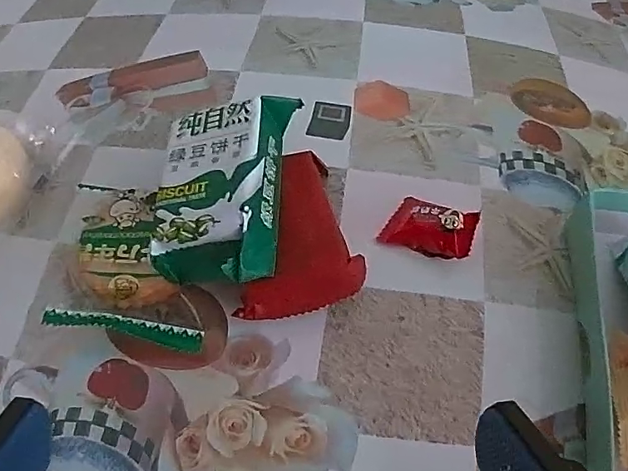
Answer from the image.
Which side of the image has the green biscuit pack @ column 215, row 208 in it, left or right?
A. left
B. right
A
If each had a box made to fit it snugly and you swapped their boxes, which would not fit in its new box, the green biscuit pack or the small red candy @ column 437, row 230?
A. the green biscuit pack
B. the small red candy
A
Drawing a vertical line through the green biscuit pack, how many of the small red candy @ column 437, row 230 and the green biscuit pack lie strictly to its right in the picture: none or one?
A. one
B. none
A
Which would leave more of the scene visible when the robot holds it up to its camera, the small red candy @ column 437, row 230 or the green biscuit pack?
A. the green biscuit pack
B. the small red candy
B
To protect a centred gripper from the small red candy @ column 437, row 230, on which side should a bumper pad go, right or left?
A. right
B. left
A
